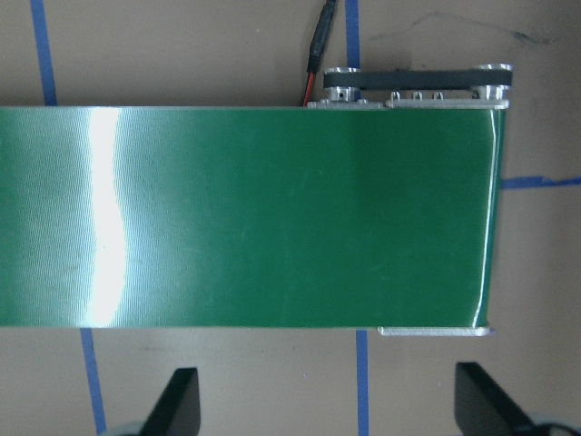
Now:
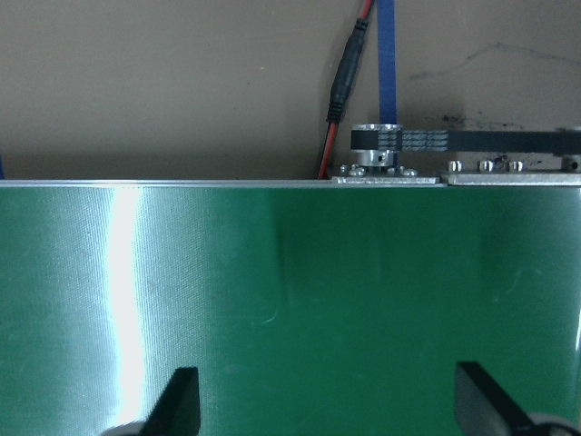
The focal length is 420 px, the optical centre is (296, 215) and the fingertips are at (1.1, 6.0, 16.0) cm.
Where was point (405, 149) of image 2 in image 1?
[362, 86]
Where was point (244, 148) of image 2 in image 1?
[245, 91]
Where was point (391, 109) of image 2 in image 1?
[356, 63]
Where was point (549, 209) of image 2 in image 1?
[461, 125]
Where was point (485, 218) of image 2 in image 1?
[414, 132]
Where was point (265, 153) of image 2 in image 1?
[261, 96]
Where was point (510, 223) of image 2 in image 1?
[433, 135]
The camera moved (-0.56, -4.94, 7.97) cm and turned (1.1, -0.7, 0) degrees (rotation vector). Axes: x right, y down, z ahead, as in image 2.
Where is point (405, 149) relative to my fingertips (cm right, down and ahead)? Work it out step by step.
Match in image 1: (362, 86)
Lens distortion: small
Without the rotation = (362, 86) rotated by (-1.1, 0.7, 0) degrees = (367, 95)
Disparity in y = 95 - 149 = -54 px
Pixels from centre = 95 - 215 = -120 px
Depth = (focal length * move down - pixels from centre * move ahead) / disparity = (420 * (-4.94) - (-120) * 7.97) / (-54) = (-2074.8 - (-956.4)) / (-54) = -1118.4 / (-54) = 20.7 cm
Right of the camera = (x - centre x) * depth / focal length = (405 - 296) * 20.7 / 420 = 5.4 cm
Down from the camera = (y - centre y) * depth / focal length = (149 - 215) * 20.7 / 420 = -3.3 cm
From the fingertips = (right, down, depth) - fingertips = (5.4, -3.3, 20.7) - (1.1, 6.0, 16.0) = (4.3, -9.3, 4.7) cm
Between the fingers? no
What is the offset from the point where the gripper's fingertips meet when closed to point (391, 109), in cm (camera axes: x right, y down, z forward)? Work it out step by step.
Match in image 1: (356, 63)
Lens distortion: small
Without the rotation = (356, 63) rotated by (-1.1, 0.7, 0) degrees = (361, 72)
Disparity in y = 72 - 109 = -37 px
Pixels from centre = 72 - 215 = -143 px
Depth = (focal length * move down - pixels from centre * move ahead) / disparity = (420 * (-4.94) - (-143) * 7.97) / (-37) = (-2074.8 - (-1139.71)) / (-37) = -935.09 / (-37) = 25.3 cm
Right of the camera = (x - centre x) * depth / focal length = (391 - 296) * 25.3 / 420 = 5.7 cm
Down from the camera = (y - centre y) * depth / focal length = (109 - 215) * 25.3 / 420 = -6.4 cm
From the fingertips = (right, down, depth) - fingertips = (5.7, -6.4, 25.3) - (1.1, 6.0, 16.0) = (4.6, -12.4, 9.3) cm
Between the fingers? no
